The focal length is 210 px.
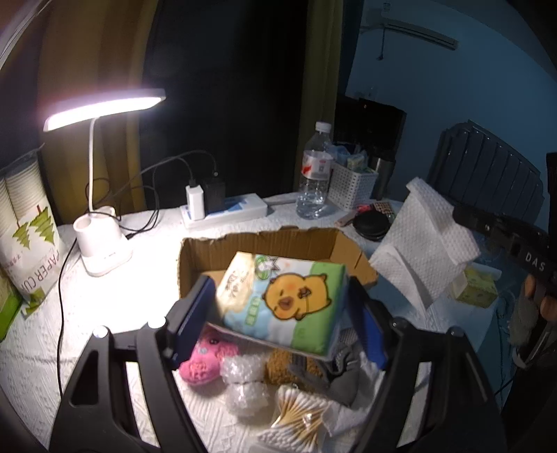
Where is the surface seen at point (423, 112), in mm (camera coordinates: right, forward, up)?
(1409, 1471, 1084)

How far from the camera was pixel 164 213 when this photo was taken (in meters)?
0.44

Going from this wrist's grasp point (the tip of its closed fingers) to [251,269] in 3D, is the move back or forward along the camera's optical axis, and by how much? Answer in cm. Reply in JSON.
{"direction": "back", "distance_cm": 1.9}

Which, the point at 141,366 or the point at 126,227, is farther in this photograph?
the point at 126,227

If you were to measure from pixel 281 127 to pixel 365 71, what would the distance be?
1512mm

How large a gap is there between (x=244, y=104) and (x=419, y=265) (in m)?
0.85

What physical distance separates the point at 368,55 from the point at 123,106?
2.34m

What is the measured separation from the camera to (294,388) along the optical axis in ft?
0.58

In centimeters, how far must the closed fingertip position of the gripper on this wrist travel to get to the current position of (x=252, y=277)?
2.7

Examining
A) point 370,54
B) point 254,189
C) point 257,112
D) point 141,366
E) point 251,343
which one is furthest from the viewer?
point 370,54

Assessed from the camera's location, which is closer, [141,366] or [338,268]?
[141,366]

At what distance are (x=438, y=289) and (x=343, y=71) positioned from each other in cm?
169.2

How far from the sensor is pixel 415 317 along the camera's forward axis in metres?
0.29

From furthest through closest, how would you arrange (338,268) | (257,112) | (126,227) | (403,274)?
(257,112) > (126,227) > (403,274) > (338,268)

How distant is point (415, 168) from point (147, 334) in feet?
7.57

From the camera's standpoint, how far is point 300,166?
3.501ft

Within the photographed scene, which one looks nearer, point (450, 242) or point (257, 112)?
point (450, 242)

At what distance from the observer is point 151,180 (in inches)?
22.61

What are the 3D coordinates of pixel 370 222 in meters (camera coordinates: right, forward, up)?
(0.213, 0.451, 0.006)

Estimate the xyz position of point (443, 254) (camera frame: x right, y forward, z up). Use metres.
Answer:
(0.164, 0.161, -0.029)

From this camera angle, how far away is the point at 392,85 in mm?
1526

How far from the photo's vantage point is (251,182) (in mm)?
1027

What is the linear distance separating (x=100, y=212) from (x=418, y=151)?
2.31 m

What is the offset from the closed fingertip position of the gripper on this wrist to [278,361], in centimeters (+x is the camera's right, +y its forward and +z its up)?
(0.2, 6.9, -11.3)

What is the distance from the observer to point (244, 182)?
100.1 cm

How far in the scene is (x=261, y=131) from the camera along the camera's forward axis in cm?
90.5

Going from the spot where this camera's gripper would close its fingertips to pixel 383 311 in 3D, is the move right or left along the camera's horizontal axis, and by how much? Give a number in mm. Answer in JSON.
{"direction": "right", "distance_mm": 46}
